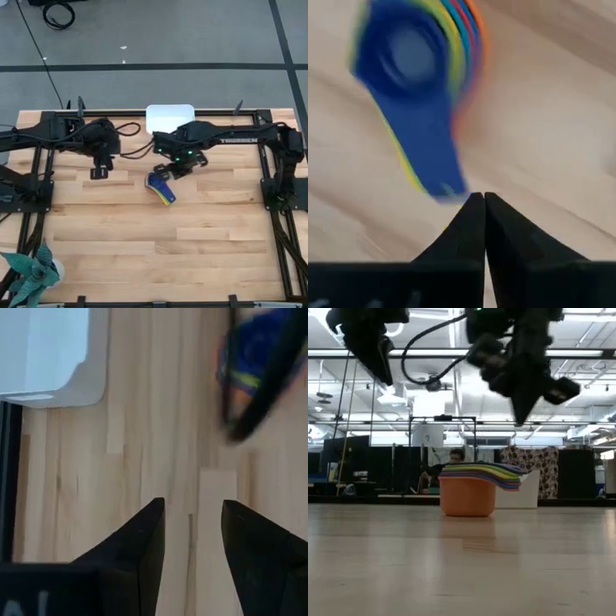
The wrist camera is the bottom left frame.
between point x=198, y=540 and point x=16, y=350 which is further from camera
Farther: point x=16, y=350
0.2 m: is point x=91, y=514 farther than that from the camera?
yes
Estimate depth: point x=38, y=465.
That's 0.383 m.
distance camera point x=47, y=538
0.368 m, roughly.
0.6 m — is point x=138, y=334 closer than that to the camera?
yes
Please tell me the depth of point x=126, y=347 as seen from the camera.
The depth is 0.359 m.
